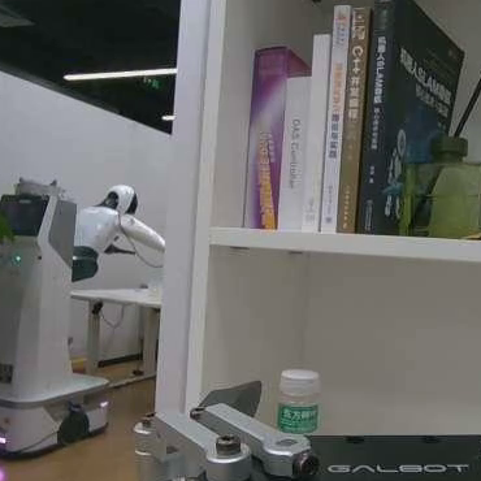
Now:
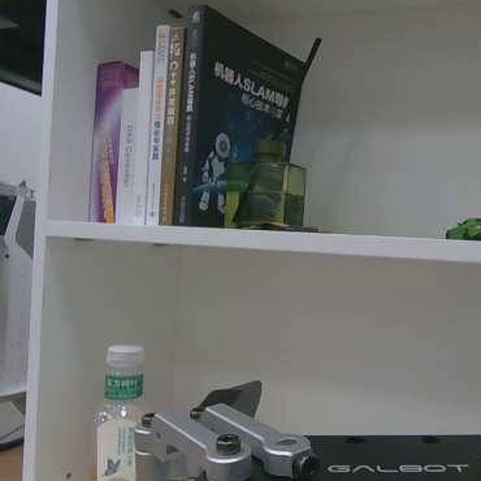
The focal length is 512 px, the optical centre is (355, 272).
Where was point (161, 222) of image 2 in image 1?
[341, 229]
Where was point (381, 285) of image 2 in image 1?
out of view
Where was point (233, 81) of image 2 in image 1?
[411, 69]
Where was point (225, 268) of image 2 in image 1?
[364, 278]
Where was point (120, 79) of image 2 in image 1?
[283, 67]
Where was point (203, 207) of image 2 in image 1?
[387, 212]
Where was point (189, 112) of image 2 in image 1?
[377, 104]
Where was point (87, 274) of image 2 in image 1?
[240, 287]
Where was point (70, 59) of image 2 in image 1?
[234, 43]
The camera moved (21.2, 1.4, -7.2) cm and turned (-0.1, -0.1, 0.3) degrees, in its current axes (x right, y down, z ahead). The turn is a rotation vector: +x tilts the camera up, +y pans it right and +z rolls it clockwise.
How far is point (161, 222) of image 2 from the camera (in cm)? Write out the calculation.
In image 1: (341, 229)
Lens distortion: small
With the camera's turn undone = (341, 229) rotated by (0.1, 0.1, -0.3) degrees = (342, 228)
Shift in x = 342 - 161 = 181 px
Pixels from centre = 342 - 355 = -13 px
Depth = (focal length * move right - pixels from centre * move ahead) / shift = (512 * 21.2 - (-13) * (-7.2)) / 181 = (10854.4 - 93.6) / 181 = 10760.8 / 181 = 59.5 cm
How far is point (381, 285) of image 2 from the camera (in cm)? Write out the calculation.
In image 1: out of view, so can't triangulate
Estimated depth: about 70.0 cm
